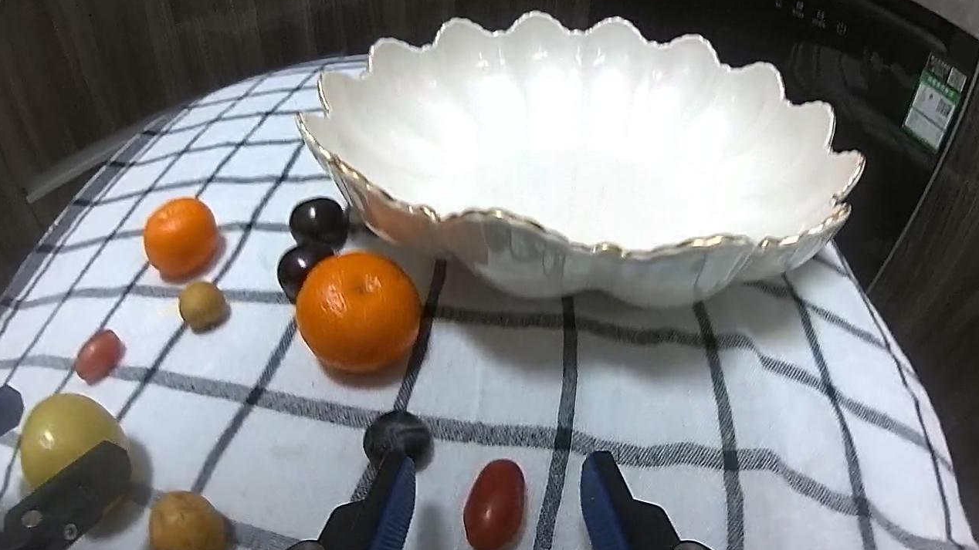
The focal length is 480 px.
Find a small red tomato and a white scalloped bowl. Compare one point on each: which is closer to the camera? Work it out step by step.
Small red tomato: pixel (496, 498), depth: about 13.1 cm
White scalloped bowl: pixel (560, 160), depth: about 27.1 cm
Comparison: 13.1 < 27.1
Closer to the camera: small red tomato
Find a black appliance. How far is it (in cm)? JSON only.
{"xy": [792, 4], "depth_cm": 33.5}
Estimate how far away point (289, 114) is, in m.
0.340
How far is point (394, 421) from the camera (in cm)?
15.1
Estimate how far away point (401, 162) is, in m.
0.251
